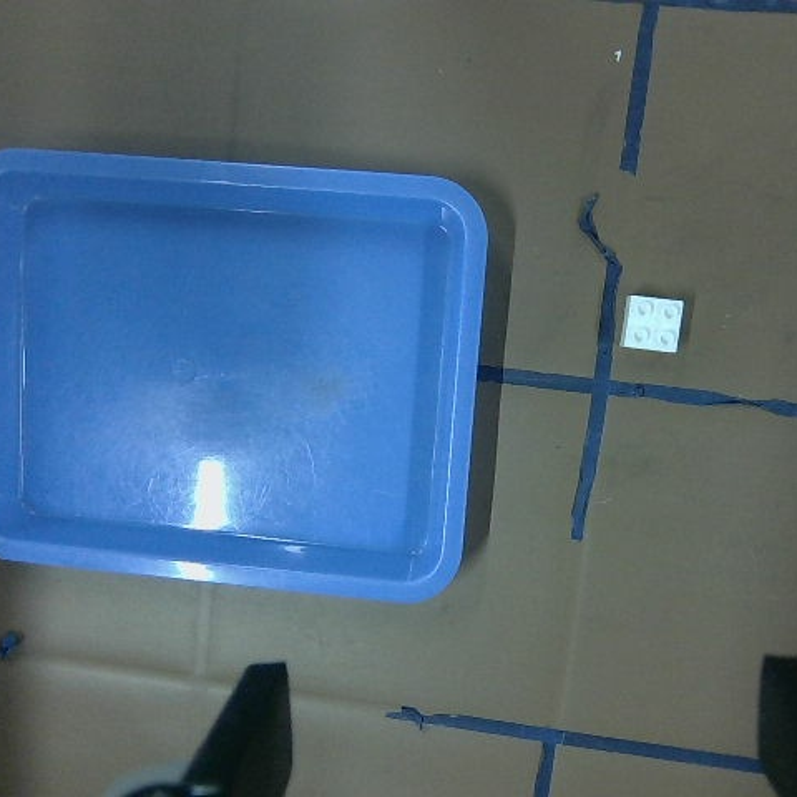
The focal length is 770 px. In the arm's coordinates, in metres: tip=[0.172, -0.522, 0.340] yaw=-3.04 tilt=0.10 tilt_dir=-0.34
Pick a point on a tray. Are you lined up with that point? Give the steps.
Tray: pixel (228, 364)
Spot straight below the gripper: (530, 459)
Offset right in the image ≈ -0.199 m
Offset up in the image ≈ 0.066 m
Image right, in the arm's axes = (cos(yaw), sin(yaw)) = (cos(-3.04), sin(-3.04)) = (-0.995, -0.101)
Image up, in the arm's axes = (-sin(yaw), cos(yaw)) = (0.101, -0.995)
Move = offset right × image right + offset up × image up = -0.199 × (-0.995, -0.101) + 0.066 × (0.101, -0.995) = (0.205, -0.046) m
Goal = tip + move = (0.172, -0.522) + (0.205, -0.046) = (0.377, -0.568) m
Length of the move = √(0.205² + (-0.046)²) = 0.210 m
Lined up (within 0.02 m)? 0.210 ≥ 0.02, so no
